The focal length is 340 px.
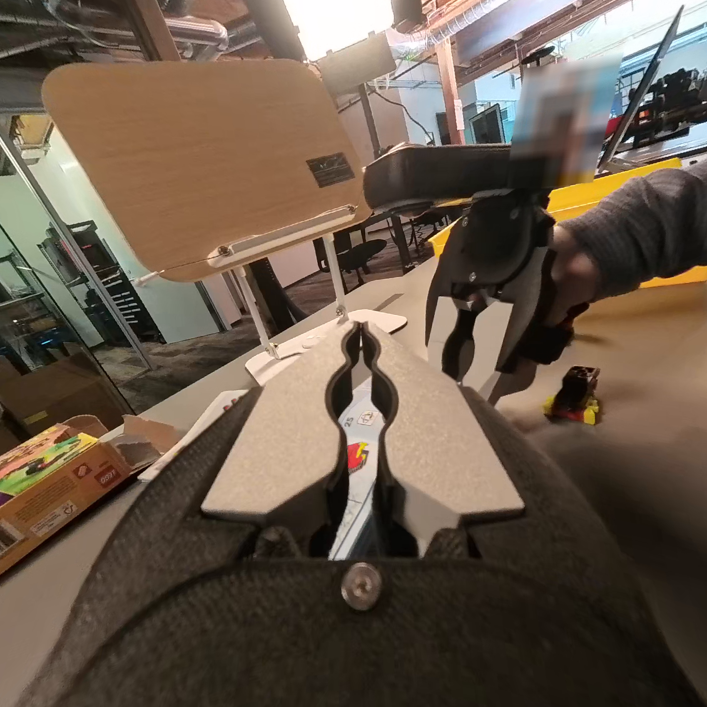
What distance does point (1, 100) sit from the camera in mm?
2764

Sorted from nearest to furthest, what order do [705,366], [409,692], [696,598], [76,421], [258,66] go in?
[409,692] < [696,598] < [705,366] < [76,421] < [258,66]

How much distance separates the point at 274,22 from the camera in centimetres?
69.7

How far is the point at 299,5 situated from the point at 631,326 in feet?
2.815

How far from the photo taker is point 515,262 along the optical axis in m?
0.189

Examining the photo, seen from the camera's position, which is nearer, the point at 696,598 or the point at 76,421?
the point at 696,598

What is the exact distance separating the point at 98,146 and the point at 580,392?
1.613 ft

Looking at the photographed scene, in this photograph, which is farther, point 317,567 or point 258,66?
point 258,66

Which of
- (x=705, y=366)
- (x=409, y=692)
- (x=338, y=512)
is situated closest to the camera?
(x=409, y=692)

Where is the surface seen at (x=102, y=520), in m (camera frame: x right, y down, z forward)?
(-0.207, 0.139, 0.286)

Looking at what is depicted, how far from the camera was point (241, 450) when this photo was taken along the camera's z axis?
77mm

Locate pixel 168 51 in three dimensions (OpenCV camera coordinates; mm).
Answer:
(-1272, -2100, 2426)

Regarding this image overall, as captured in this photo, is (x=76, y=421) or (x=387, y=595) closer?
(x=387, y=595)

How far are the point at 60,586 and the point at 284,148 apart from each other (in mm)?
495

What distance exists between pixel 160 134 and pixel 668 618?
0.542 meters

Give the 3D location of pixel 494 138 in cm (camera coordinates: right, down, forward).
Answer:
(110.5, -165.8, 257.3)

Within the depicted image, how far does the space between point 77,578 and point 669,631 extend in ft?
1.083

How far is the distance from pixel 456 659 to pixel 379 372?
69 mm

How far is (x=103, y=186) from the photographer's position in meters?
0.351

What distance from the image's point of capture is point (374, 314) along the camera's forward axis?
1.829ft

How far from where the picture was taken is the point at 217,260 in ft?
1.266

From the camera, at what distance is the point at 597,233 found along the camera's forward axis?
20.1 cm

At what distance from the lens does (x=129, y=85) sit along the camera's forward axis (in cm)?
37.5
